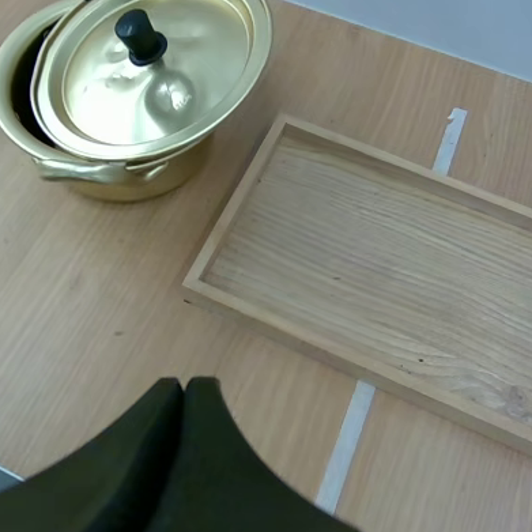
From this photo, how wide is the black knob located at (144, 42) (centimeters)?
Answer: Just about 2.1 centimeters.
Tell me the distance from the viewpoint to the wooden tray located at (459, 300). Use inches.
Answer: Estimated at 14.0 inches.
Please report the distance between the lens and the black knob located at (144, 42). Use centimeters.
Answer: Its depth is about 33.2 centimeters.
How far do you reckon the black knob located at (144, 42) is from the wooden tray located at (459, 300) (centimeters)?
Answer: Roughly 26.6 centimeters.
